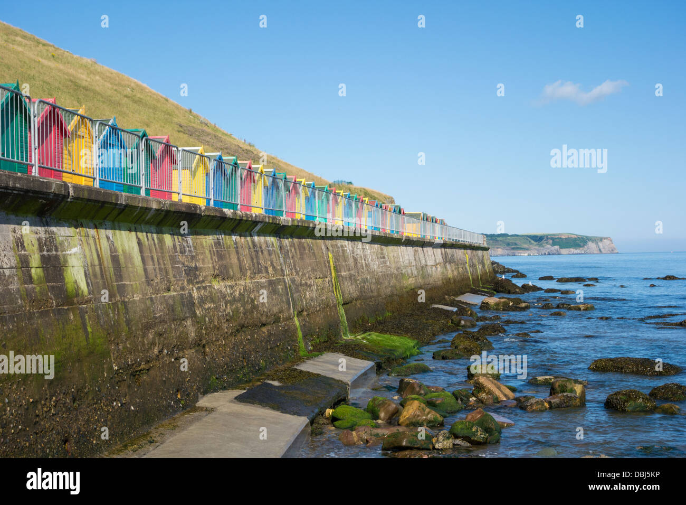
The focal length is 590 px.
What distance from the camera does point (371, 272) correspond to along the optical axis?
27.4 m

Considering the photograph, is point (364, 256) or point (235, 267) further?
point (364, 256)

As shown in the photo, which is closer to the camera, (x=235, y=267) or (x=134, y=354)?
(x=134, y=354)

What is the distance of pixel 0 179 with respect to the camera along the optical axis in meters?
7.03

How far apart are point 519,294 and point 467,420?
147 feet

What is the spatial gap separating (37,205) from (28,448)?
313 centimetres

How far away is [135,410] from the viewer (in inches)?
379

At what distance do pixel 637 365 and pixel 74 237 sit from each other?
17964 millimetres

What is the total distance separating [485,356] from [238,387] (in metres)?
11.7

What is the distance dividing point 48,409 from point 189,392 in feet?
12.6

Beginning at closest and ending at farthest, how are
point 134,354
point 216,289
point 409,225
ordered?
point 134,354
point 216,289
point 409,225

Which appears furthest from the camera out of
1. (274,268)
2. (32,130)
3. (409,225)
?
(409,225)

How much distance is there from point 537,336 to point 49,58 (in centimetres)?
7172

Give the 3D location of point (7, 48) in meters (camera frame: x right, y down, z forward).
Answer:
(-37.71, -22.94, 66.62)

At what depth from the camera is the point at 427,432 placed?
38.0 feet

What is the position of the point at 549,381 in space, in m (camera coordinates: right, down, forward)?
(6.20, 3.85, 17.77)

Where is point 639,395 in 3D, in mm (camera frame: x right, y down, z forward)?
(7375, 3559, 14719)

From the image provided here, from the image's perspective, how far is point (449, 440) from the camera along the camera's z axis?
11.4 meters

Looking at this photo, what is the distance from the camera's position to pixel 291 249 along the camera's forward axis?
733 inches

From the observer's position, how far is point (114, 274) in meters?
9.77

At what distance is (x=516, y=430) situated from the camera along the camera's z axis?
1276 centimetres

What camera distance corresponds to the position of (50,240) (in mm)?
8352

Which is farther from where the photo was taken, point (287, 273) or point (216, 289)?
point (287, 273)
